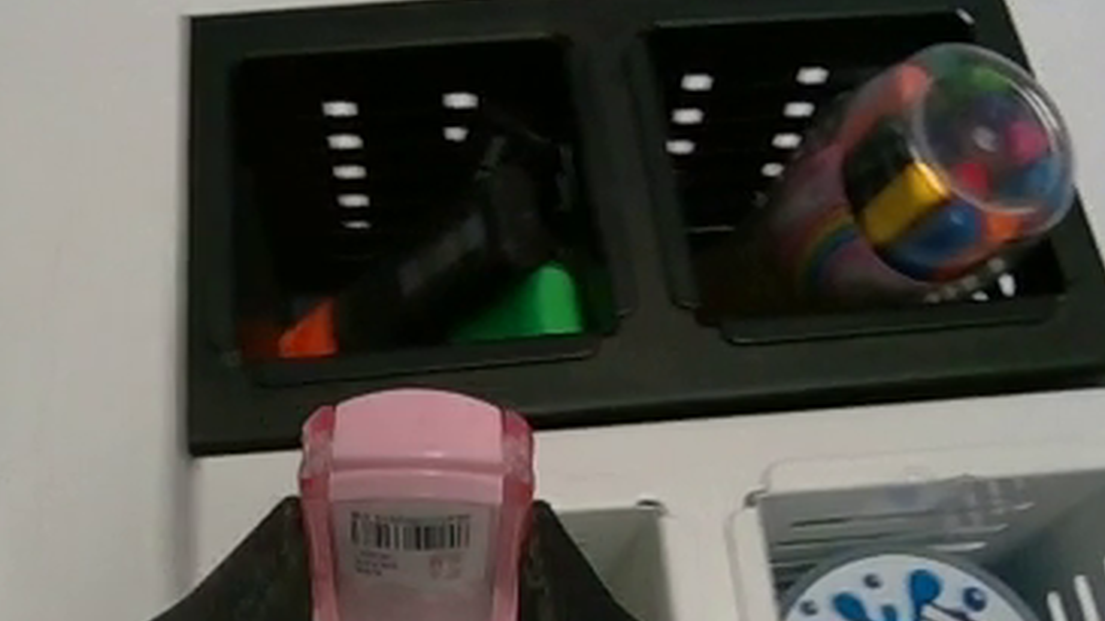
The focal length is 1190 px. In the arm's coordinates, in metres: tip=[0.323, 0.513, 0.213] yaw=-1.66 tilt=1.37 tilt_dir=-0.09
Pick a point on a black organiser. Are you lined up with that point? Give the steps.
Black organiser: at (652, 386)
Going straight down, the gripper lands at: (416, 531)
Error right in the image ≈ 0.042 m
Error up in the image ≈ 0.054 m
Image right, in the arm's axes = (cos(yaw), sin(yaw)) = (cos(-1.66), sin(-1.66)) = (-0.089, -0.996)
Image up, in the arm's axes = (-sin(yaw), cos(yaw)) = (0.996, -0.089)
Move = error right * image right + error up * image up = 0.042 * (-0.089, -0.996) + 0.054 * (0.996, -0.089) = (0.050, -0.047) m
Target = tip + move = (0.323, 0.513) + (0.050, -0.047) = (0.373, 0.466) m
Distance to move = sqrt(0.050^2 + (-0.047)^2) = 0.069 m
Lined up (within 0.02 m)? 0.069 >= 0.02, so no
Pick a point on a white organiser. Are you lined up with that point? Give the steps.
White organiser: at (697, 531)
Going straight down, the gripper lands at: (416, 531)
Error right in the image ≈ 0.049 m
Error up in the image ≈ 0.024 m
Image right, in the arm's axes = (cos(yaw), sin(yaw)) = (cos(-1.66), sin(-1.66)) = (-0.089, -0.996)
Image up, in the arm's axes = (-sin(yaw), cos(yaw)) = (0.996, -0.089)
Move = error right * image right + error up * image up = 0.049 * (-0.089, -0.996) + 0.024 * (0.996, -0.089) = (0.020, -0.051) m
Target = tip + move = (0.323, 0.513) + (0.020, -0.051) = (0.343, 0.462) m
Distance to move = sqrt(0.020^2 + (-0.051)^2) = 0.055 m
Lined up (within 0.02 m)? 0.055 >= 0.02, so no
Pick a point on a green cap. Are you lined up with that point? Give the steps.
Green cap: at (540, 301)
Going straight down, the gripper lands at: (416, 531)
Error right in the image ≈ 0.023 m
Error up in the image ≈ 0.080 m
Image right, in the arm's axes = (cos(yaw), sin(yaw)) = (cos(-1.66), sin(-1.66)) = (-0.089, -0.996)
Image up, in the arm's axes = (-sin(yaw), cos(yaw)) = (0.996, -0.089)
Move = error right * image right + error up * image up = 0.023 * (-0.089, -0.996) + 0.080 * (0.996, -0.089) = (0.078, -0.030) m
Target = tip + move = (0.323, 0.513) + (0.078, -0.030) = (0.401, 0.483) m
Distance to move = sqrt(0.078^2 + (-0.030)^2) = 0.084 m
Lined up (within 0.02 m)? 0.084 >= 0.02, so no
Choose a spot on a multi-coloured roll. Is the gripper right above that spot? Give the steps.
Multi-coloured roll: at (933, 174)
Going straight down, the gripper lands at: (416, 531)
Error right in the image ≈ 0.093 m
Error up in the image ≈ 0.085 m
Image right, in the arm's axes = (cos(yaw), sin(yaw)) = (cos(-1.66), sin(-1.66)) = (-0.089, -0.996)
Image up, in the arm's axes = (-sin(yaw), cos(yaw)) = (0.996, -0.089)
Move = error right * image right + error up * image up = 0.093 * (-0.089, -0.996) + 0.085 * (0.996, -0.089) = (0.076, -0.100) m
Target = tip + move = (0.323, 0.513) + (0.076, -0.100) = (0.399, 0.413) m
Distance to move = sqrt(0.076^2 + (-0.100)^2) = 0.126 m
Lined up (within 0.02 m)? 0.126 >= 0.02, so no
